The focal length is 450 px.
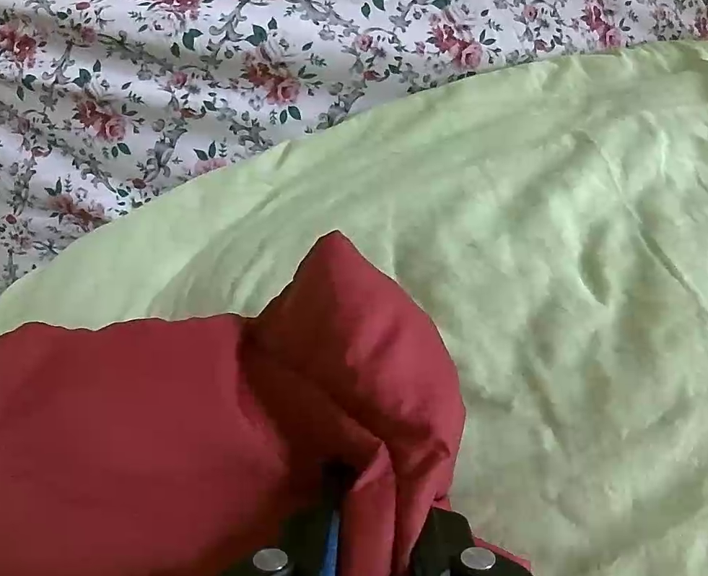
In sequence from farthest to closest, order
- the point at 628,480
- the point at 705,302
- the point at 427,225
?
the point at 427,225, the point at 705,302, the point at 628,480

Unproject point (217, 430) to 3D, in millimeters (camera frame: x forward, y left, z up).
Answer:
(132, 44, -44)

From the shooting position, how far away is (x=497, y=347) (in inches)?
7.04

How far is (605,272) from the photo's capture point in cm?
18.4

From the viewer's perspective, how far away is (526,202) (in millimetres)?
226

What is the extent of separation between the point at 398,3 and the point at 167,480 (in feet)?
1.152

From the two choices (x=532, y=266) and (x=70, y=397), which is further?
(x=532, y=266)

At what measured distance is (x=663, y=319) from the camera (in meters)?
0.155

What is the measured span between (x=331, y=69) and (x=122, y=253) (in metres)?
0.218

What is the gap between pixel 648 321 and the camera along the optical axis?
0.158 meters

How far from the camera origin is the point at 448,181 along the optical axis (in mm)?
256

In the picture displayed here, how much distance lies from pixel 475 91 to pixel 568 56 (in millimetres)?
101

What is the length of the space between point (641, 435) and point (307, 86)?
0.322 metres

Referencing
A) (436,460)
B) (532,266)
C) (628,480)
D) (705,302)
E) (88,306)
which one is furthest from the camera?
(88,306)

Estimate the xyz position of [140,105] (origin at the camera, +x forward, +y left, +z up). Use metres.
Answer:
(0.305, 0.169, 0.151)

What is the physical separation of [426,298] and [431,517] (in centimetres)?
12.9

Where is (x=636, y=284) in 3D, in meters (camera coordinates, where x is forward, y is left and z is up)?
(0.172, -0.127, 0.006)

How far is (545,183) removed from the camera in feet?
0.753

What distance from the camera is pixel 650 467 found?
0.391ft

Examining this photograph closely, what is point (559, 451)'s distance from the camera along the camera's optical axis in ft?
0.457

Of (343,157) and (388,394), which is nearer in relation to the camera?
(388,394)

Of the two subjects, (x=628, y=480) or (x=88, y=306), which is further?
(x=88, y=306)
